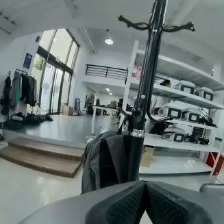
In camera coordinates, the backpack at pixel (101, 161) has a depth of 0.34 m.
In the depth comparison of pixel (125, 144) and pixel (137, 61), the closer one is pixel (125, 144).
In camera coordinates, pixel (120, 48) has a depth of 6.84 m.
The Euclidean distance from pixel (101, 48) to the backpack at pixel (101, 161) measures 8.73 m.
By my estimate, pixel (51, 87) is 4.98 m from the camera.
From the viewpoint of this photo, pixel (101, 48) is 7.55 m away.
